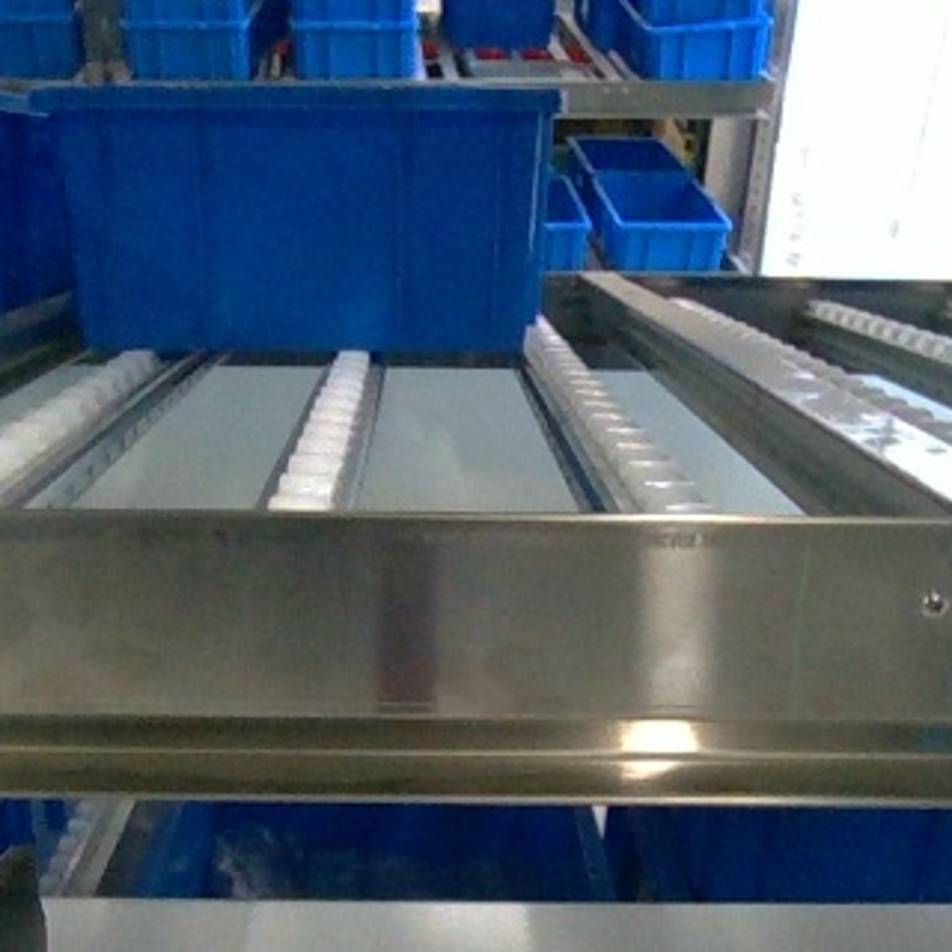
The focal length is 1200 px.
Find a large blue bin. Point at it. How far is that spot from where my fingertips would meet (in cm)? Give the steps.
Where the fingertips would meet: pixel (523, 917), depth ≈ 10.0 cm
Large blue bin: pixel (397, 245), depth ≈ 81.2 cm
Forward = object depth - fingertip depth = 81.2 - 10.0 = 71.2 cm
Right of the fingertips ≈ -2.4 cm
Down from the fingertips ≈ -29.4 cm
Total distance = √(forward² + right² + down²) = √(71.2² + (-2.4)² + (-29.4)²) = 77.1 cm
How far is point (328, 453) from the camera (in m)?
0.538
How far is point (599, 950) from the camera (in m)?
0.442
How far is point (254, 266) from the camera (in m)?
0.818
